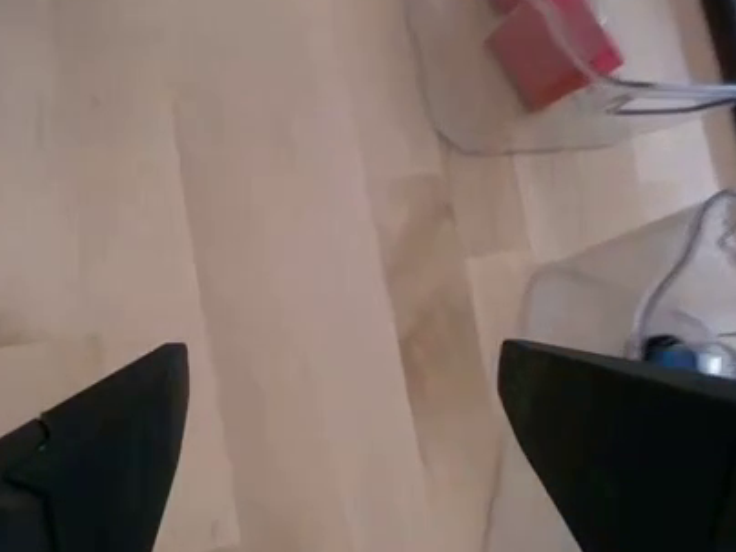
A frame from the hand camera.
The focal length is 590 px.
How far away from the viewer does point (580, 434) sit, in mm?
approximately 87 millimetres
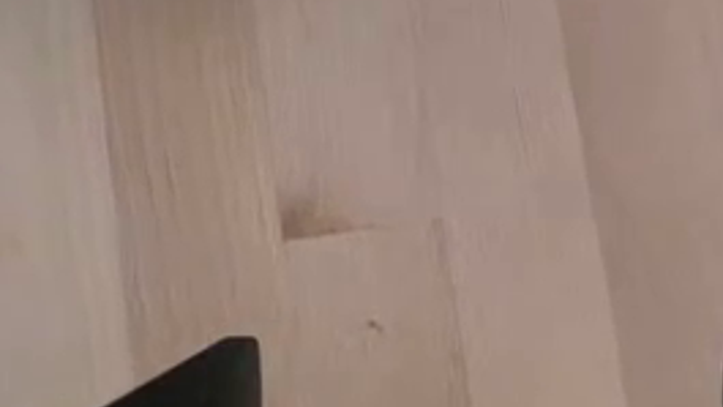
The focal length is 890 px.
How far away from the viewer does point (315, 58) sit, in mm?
approximately 272 millimetres
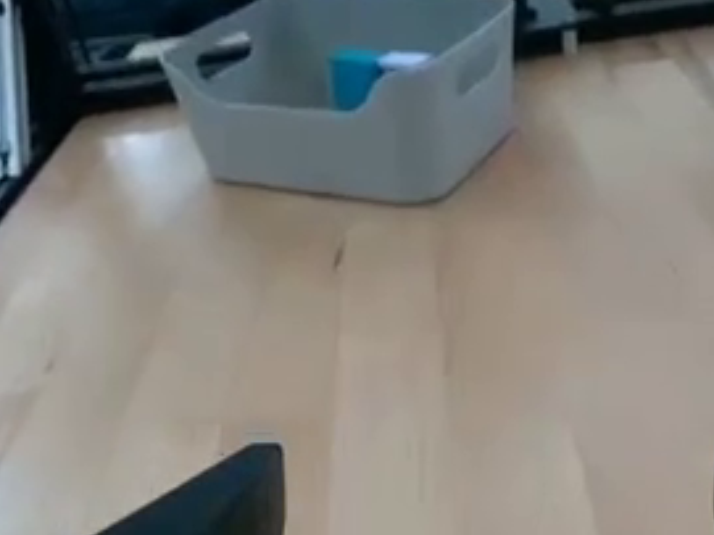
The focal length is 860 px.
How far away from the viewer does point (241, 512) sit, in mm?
approximately 88 millimetres
